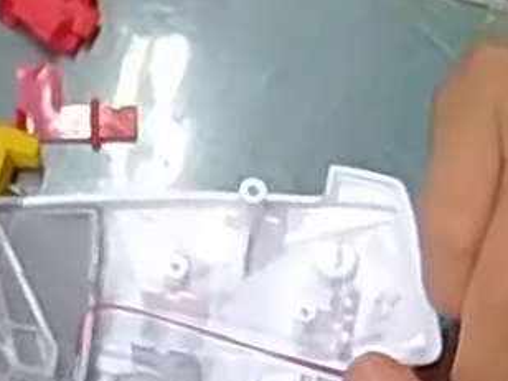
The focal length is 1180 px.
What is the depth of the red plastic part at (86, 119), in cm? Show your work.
Edges: (15, 102), (138, 112)
Actual size ≈ 3.7 cm
Size in pixels = √((138 − 15)² + (112 − 102)²) = 123 px
Distance = focal length × actual size ÷ size in pixels = 1180 × 3.7 ÷ 123 = 35.5 cm
